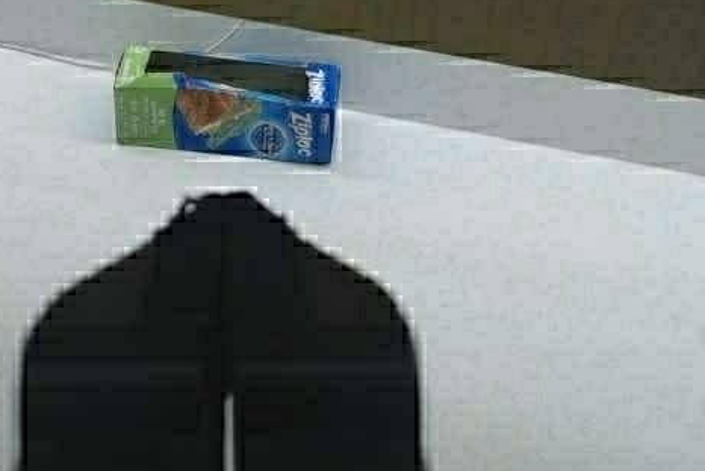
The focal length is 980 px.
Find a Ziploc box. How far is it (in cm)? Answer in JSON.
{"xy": [256, 106], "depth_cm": 73.6}
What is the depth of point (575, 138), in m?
0.753
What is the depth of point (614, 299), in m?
0.683
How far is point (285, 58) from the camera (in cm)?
77.1
